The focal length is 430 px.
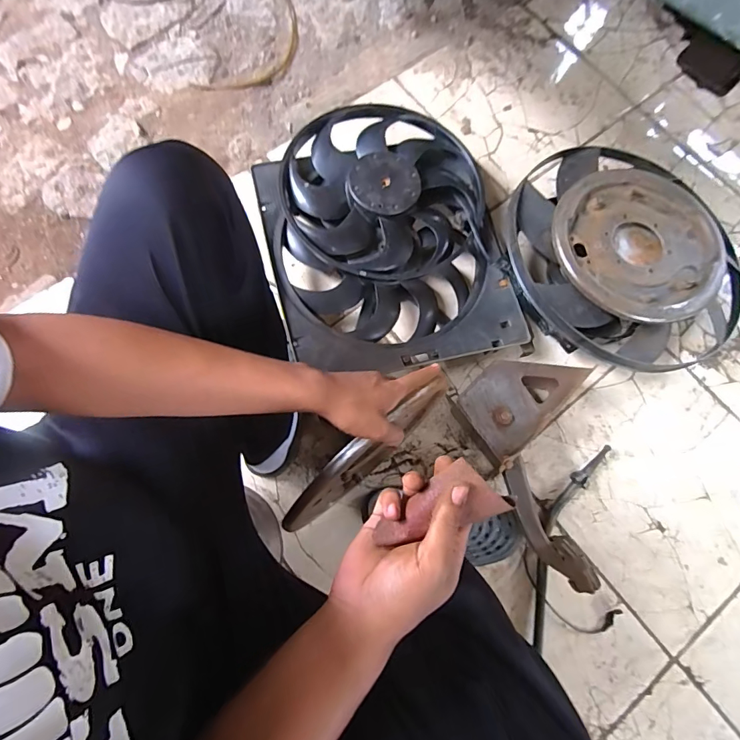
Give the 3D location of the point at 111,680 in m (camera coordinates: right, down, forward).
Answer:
(-0.162, 0.195, 0.264)

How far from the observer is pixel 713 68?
503 millimetres

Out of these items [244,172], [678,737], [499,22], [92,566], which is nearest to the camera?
[92,566]

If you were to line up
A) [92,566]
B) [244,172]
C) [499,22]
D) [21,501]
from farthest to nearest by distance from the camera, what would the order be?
[499,22] → [244,172] → [92,566] → [21,501]

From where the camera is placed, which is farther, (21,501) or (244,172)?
(244,172)

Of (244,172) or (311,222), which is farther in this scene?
(244,172)

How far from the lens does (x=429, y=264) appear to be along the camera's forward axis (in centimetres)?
76.9

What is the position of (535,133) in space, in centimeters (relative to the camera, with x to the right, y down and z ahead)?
(36.1, -51.5, 93.7)

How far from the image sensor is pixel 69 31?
3.094ft

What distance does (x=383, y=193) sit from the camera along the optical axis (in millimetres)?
770

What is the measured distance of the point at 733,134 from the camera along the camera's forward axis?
3.047ft

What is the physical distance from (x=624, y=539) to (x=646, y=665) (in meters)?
0.189

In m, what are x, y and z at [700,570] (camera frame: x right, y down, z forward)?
(0.555, 0.337, 0.716)

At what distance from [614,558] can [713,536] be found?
0.177 metres

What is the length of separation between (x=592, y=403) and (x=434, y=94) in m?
0.746

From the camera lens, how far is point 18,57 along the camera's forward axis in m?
0.908

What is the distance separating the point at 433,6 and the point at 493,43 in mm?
170

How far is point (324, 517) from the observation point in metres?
0.724

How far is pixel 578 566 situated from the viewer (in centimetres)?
61.8

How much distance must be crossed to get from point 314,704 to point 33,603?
189 mm

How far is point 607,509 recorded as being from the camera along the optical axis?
0.743m

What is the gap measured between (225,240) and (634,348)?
659 mm
